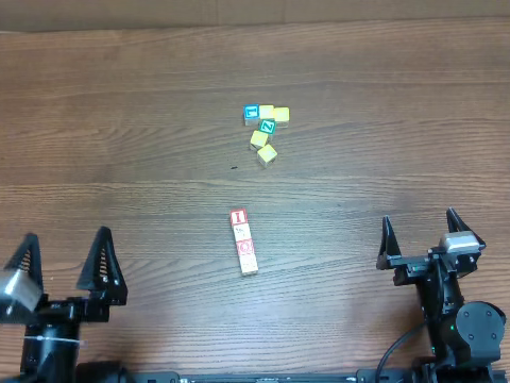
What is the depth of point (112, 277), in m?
0.545
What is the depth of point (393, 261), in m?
0.683
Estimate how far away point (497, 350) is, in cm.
56.7
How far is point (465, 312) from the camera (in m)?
0.586
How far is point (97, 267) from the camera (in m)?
0.513
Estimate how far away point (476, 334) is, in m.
0.575
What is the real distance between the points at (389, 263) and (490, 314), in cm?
14.2
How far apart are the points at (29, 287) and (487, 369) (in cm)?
59.4
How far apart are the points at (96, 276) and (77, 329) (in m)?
0.071
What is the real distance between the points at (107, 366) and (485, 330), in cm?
50.3
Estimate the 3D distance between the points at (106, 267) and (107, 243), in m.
0.027
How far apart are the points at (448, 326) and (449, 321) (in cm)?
0.6
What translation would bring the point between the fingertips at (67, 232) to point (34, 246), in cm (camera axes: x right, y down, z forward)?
-4.4, 1.8, 1.3
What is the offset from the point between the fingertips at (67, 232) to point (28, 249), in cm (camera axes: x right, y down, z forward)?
-4.8, 2.0, 0.3
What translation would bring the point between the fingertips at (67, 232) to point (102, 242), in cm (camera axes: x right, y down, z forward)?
4.7, 0.9, -2.1
